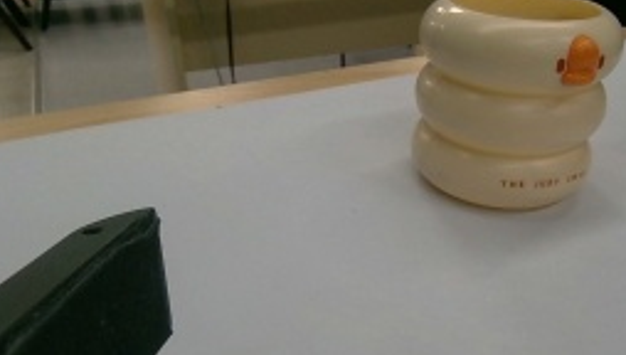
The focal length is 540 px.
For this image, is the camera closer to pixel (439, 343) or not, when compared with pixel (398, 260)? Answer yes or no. Yes
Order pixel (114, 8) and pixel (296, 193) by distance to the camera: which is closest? Pixel (296, 193)
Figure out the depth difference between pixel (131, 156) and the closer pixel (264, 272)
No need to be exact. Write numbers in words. Eleven centimetres
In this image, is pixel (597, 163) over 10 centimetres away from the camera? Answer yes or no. Yes
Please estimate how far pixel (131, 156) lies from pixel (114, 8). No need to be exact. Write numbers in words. Three hundred ninety-six centimetres
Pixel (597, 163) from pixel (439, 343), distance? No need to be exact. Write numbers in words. Twenty centimetres
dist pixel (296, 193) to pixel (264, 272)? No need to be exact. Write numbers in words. Seven centimetres
